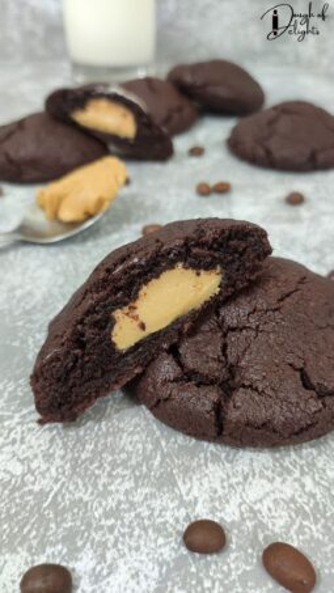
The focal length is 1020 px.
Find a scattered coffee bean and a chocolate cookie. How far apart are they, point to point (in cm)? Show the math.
Scattered coffee bean: at (46, 580), depth ~ 22.5 cm
Chocolate cookie: at (139, 308), depth ~ 26.1 cm
Offset in the image plane ~ 6.3 cm
Depth offset = 26.1 - 22.5 = 3.6 cm
Straight-line distance = sqrt(offset in the image plane**2 + depth offset**2) = sqrt(6.3**2 + 3.6**2) = 7.3 cm
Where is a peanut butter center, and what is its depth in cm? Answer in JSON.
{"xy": [164, 303], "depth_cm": 26.3}
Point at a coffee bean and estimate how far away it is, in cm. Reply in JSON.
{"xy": [204, 537], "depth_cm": 23.3}
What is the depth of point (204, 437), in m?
0.260
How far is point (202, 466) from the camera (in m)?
0.255
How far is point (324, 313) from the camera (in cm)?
27.3
